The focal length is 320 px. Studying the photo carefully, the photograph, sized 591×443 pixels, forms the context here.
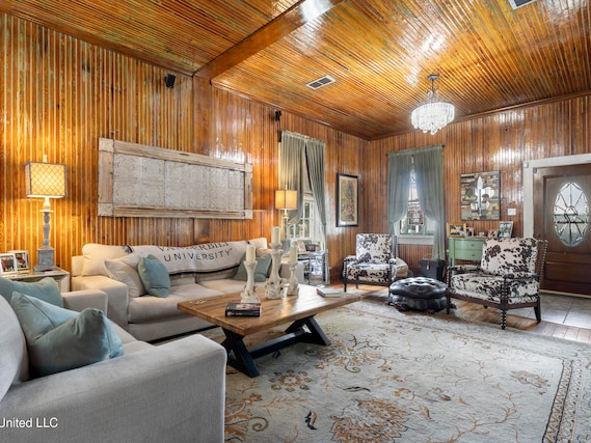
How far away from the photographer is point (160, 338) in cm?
307

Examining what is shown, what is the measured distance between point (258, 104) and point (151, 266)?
3.21 meters

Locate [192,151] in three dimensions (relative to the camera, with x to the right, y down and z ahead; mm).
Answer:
(-1407, -955, 4420)

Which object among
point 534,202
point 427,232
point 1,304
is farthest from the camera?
point 427,232

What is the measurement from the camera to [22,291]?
1.69 meters

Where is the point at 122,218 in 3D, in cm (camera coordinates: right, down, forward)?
(-204, -4, 380)

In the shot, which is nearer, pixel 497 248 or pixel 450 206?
pixel 497 248

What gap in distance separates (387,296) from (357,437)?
3392 mm

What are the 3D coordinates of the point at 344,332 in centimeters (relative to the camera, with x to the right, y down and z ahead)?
(50, 114, 327)

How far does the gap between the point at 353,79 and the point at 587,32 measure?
2.54 metres

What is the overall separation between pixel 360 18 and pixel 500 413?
3481mm

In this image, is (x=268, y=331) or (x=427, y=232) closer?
(x=268, y=331)

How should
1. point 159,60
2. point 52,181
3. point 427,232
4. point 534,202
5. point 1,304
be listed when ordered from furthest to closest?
point 427,232, point 534,202, point 159,60, point 52,181, point 1,304

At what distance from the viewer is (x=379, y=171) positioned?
7.15 metres

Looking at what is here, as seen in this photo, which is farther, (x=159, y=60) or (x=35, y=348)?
(x=159, y=60)

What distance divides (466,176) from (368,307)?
342cm

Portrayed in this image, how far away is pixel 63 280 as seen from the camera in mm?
3011

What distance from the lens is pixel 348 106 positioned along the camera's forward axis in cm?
549

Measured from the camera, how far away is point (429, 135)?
21.0ft

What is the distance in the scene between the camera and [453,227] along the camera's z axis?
19.6ft

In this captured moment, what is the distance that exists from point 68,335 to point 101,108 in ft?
10.9

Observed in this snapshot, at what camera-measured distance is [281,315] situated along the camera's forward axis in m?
2.32

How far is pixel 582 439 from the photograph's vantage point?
5.46 ft
